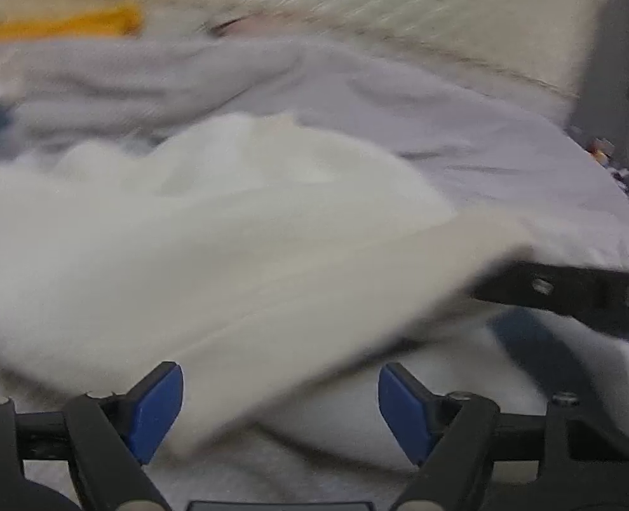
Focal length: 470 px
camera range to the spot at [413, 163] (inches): 28.3
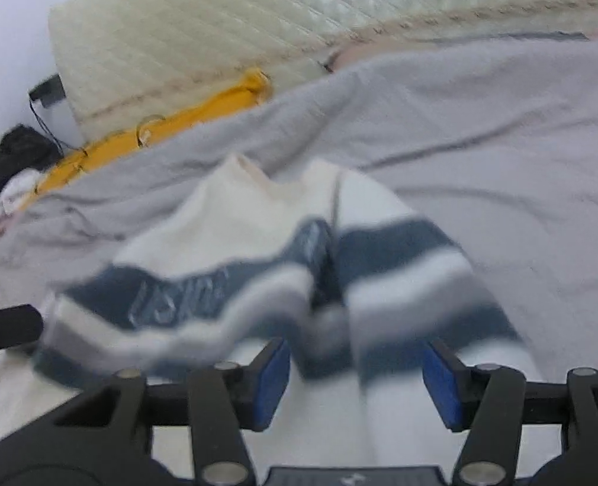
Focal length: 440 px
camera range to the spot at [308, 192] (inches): 22.9
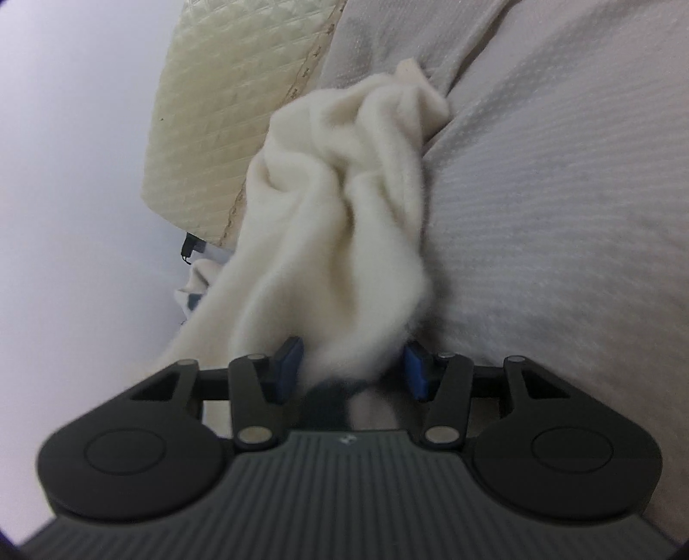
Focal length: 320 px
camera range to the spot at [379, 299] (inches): 5.6
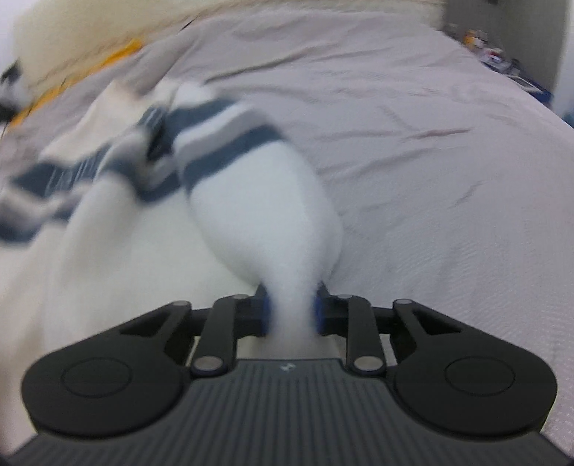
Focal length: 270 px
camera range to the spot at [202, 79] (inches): 21.0
